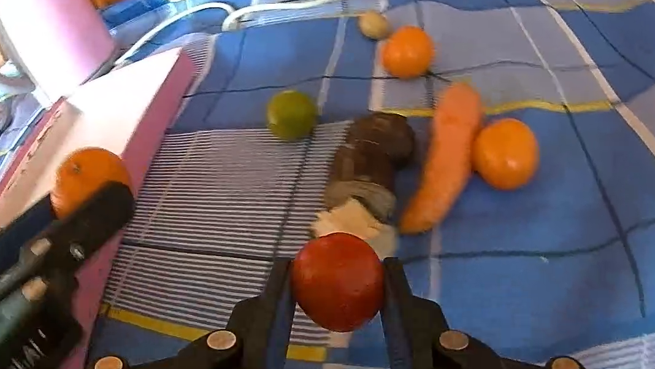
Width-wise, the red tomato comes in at 3 cm.
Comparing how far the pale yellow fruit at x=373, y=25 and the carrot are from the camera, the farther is the pale yellow fruit.
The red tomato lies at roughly 10 cm from the camera.
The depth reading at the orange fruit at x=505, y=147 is 17 cm.
